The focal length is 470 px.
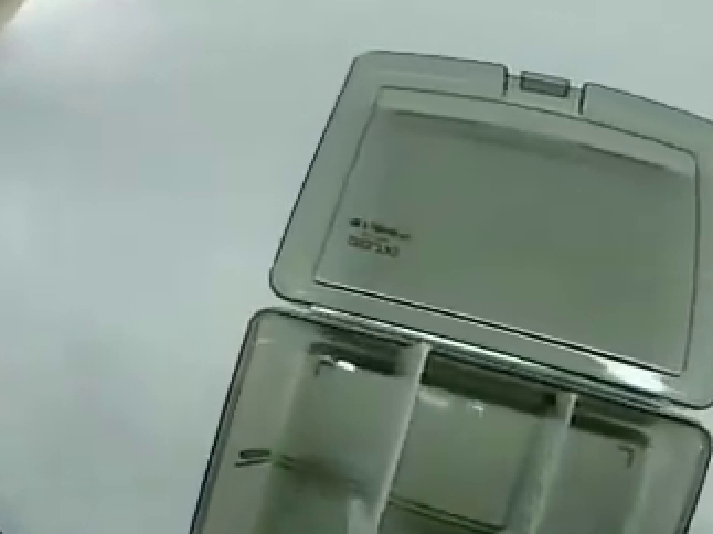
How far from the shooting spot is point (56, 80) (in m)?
0.354

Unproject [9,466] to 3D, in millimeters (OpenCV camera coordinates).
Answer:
(-236, 123, 229)

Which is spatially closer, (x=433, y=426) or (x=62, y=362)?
(x=433, y=426)

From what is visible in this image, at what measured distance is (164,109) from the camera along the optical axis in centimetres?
28.1

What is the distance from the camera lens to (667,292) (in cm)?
13.9

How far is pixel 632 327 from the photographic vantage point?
0.138m

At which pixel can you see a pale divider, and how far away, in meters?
[405, 422], 0.179 meters

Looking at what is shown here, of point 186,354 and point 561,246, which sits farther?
point 186,354

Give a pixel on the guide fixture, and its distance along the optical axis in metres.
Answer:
(243, 473), 0.165 metres

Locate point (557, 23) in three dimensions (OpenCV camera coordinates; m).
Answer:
(0.115, -0.147, 0.228)

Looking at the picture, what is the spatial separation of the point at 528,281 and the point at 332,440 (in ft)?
0.333

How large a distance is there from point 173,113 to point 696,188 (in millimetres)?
289

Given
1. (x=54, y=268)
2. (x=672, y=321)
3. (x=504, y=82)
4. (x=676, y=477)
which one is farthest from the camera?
(x=54, y=268)

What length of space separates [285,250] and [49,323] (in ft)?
0.631

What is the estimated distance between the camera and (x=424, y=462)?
17.2 centimetres

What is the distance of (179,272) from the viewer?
0.233 m

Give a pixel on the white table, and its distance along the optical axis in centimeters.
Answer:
(155, 95), 29.0 centimeters

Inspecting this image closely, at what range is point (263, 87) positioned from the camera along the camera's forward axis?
26.1 centimetres

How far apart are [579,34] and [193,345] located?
270 mm

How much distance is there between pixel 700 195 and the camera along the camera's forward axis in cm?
14.6
